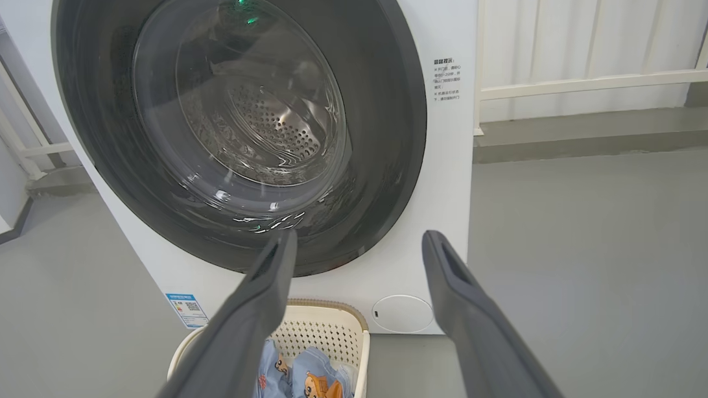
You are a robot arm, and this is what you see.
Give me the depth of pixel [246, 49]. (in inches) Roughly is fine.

15 inches, roughly.

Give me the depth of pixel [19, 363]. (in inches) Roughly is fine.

27 inches, roughly.

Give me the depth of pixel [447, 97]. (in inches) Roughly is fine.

14 inches, roughly.

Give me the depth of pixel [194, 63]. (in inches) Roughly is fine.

16 inches, roughly.

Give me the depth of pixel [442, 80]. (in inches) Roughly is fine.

14 inches, roughly.

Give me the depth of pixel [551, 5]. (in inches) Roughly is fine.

38 inches, roughly.

